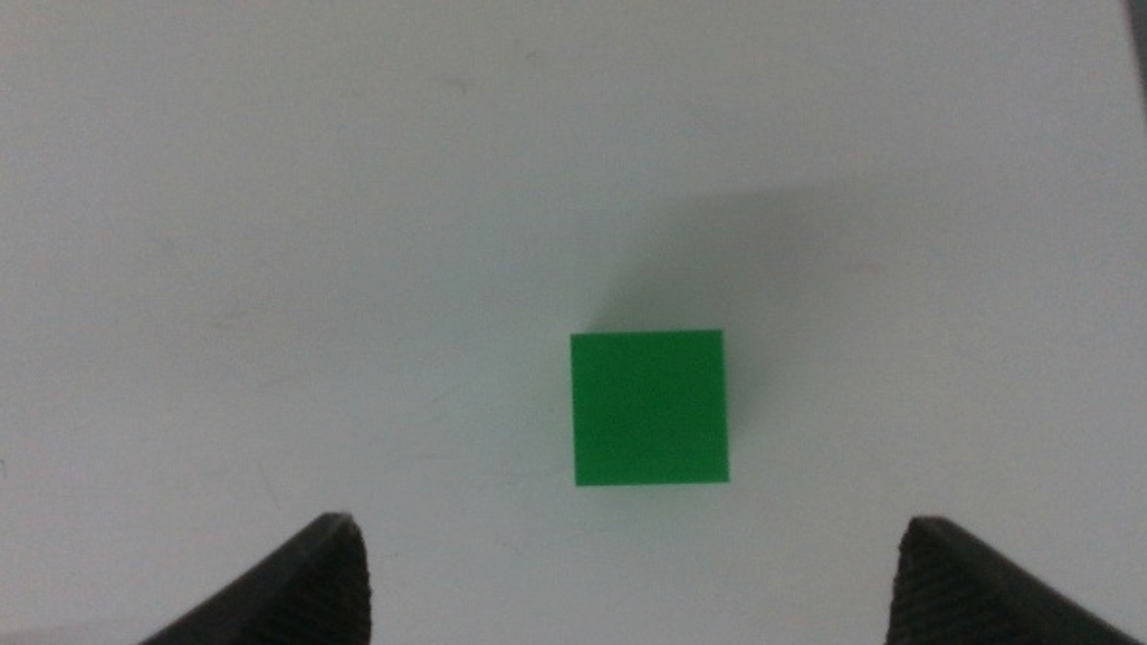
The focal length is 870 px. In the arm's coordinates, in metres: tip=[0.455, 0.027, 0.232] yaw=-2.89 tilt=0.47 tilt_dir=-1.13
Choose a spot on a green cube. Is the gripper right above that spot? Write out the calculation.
Green cube: pixel (646, 407)
Where the gripper would land: (655, 490)
Gap right in the image ~ -0.002 m
Gap up in the image ~ 0.028 m
Image right, in the arm's axes = (cos(yaw), sin(yaw)) = (cos(-2.89), sin(-2.89)) = (-0.969, -0.249)
Image up, in the arm's axes = (-sin(yaw), cos(yaw)) = (0.249, -0.969)
Move = gap right * image right + gap up * image up = -0.002 * (-0.969, -0.249) + 0.028 * (0.249, -0.969) = (0.009, -0.027) m
Goal = tip + move = (0.455, 0.027) + (0.009, -0.027) = (0.464, 0.000) m
Distance to move = sqrt(0.009**2 + (-0.027)**2) = 0.028 m
Lined up (within 0.02 m)? 0.028 >= 0.02, so no
